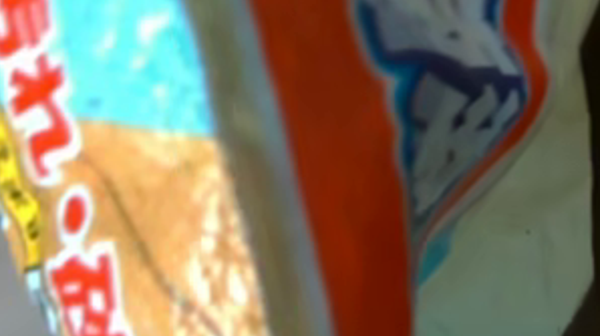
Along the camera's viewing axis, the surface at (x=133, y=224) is 5.8 centimeters out.
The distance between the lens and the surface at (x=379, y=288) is 6.0 centimeters.
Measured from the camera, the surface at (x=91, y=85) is 5.7 centimeters away.
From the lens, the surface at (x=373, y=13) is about 6.4 centimeters away.
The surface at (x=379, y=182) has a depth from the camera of 6.1 centimeters.
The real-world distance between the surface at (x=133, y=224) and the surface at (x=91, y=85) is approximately 1.3 centimeters.
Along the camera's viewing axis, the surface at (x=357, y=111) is 6.1 centimeters out.
